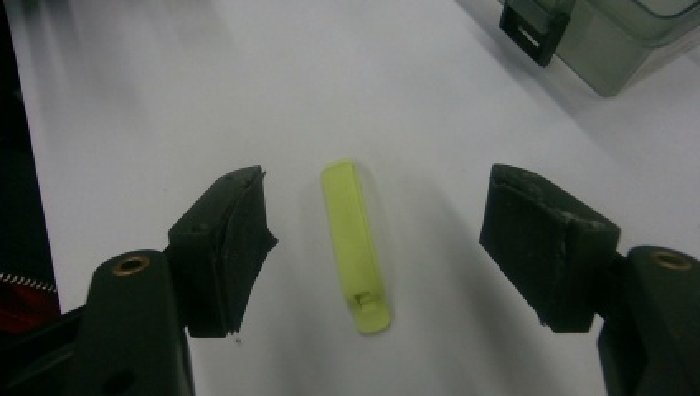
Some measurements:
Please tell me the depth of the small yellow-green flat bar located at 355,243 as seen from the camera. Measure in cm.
I'd estimate 13.0 cm.
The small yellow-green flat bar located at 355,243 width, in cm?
1.5 cm or so.
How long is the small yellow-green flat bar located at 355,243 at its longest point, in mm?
About 65 mm.
